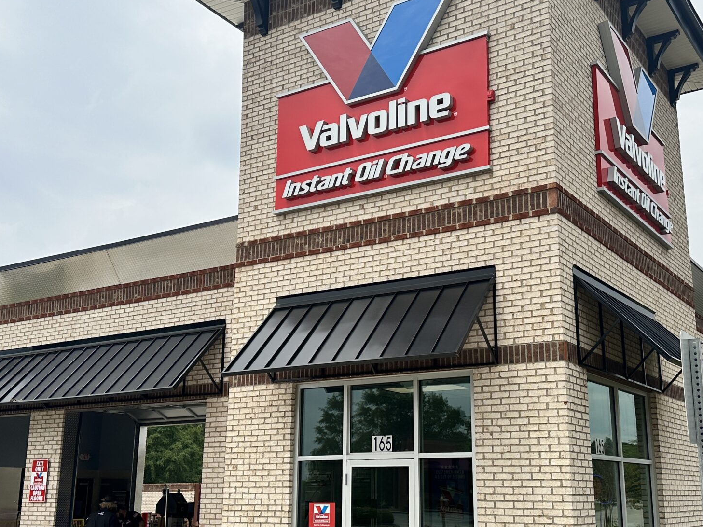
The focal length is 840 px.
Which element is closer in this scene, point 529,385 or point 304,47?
point 529,385

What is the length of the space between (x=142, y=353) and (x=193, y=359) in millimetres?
1469

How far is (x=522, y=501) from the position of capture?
876 centimetres

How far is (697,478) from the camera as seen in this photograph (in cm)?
1328

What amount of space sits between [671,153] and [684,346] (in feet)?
32.4

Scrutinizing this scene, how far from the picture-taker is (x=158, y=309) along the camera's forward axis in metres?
14.2

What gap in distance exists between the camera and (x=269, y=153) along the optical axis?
39.7 ft

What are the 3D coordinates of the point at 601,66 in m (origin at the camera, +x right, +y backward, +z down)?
(3.49, -11.55, -2.73)

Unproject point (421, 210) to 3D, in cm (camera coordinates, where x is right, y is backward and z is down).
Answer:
(87, -1030, -65)

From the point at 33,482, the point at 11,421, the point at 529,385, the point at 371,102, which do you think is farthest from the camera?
the point at 11,421

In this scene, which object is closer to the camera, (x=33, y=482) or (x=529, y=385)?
(x=529, y=385)

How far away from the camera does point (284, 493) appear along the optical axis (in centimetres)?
1057

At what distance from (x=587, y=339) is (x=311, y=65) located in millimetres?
5447

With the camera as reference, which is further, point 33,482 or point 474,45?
point 33,482

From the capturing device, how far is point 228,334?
12.0m

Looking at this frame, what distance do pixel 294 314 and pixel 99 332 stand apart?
5586mm

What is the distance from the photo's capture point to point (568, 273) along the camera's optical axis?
9342 mm

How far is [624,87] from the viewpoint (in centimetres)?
1210

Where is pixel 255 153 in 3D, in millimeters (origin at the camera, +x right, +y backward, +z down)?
(-1390, -12246, -1603)

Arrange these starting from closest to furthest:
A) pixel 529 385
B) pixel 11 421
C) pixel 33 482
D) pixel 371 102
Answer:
pixel 529 385
pixel 371 102
pixel 33 482
pixel 11 421

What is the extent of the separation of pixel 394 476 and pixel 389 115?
4529mm

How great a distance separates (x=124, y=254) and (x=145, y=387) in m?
3.01

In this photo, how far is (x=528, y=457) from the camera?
28.9 ft
